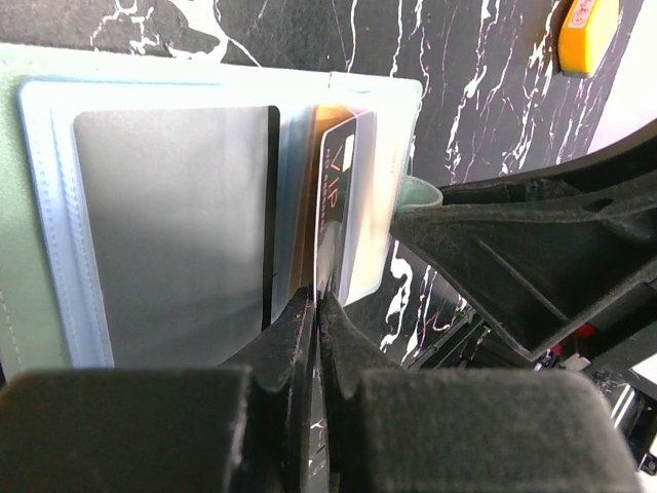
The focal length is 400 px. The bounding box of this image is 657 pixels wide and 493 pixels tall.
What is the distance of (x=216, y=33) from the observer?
10.3cm

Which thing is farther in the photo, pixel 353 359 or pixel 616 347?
pixel 616 347

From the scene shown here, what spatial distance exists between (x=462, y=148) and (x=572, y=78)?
17.6 centimetres

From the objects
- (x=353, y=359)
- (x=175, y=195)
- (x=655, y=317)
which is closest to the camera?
(x=353, y=359)

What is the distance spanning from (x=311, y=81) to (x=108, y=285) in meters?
0.088

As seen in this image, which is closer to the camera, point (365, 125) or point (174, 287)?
point (174, 287)

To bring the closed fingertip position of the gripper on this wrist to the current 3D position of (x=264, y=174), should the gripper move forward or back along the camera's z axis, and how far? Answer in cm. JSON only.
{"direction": "back", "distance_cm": 1.9}

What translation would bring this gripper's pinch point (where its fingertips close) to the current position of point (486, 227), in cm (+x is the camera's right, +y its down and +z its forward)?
(6.9, -2.8, 1.4)

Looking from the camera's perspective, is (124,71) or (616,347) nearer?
(124,71)

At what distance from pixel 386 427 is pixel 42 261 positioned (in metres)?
0.096

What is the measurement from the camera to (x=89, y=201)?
9.5cm

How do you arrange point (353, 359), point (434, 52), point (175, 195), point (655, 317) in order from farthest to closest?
point (434, 52) > point (655, 317) > point (175, 195) > point (353, 359)

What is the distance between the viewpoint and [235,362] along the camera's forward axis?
0.275 feet

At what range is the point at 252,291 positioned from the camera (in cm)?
14.6

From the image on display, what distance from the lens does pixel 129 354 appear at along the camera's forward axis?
0.390 ft

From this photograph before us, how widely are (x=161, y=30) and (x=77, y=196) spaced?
0.044m

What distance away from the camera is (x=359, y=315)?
0.218m

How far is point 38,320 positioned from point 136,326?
2.5 cm

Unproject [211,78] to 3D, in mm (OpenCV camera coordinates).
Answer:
(-29, -46, 107)

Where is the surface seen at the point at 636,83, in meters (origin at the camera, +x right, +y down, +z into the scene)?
(0.345, -0.181, 0.434)

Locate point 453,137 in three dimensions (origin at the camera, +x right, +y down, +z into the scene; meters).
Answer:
(0.071, -0.061, 0.217)

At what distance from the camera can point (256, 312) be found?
0.152 metres

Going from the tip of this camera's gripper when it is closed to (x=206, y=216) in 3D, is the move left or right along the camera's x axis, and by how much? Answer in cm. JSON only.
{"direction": "left", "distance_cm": 3.2}

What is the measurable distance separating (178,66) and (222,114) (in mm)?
17

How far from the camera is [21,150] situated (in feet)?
0.273

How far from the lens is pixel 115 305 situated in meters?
0.110

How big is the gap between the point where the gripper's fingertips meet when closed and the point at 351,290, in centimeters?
3.7
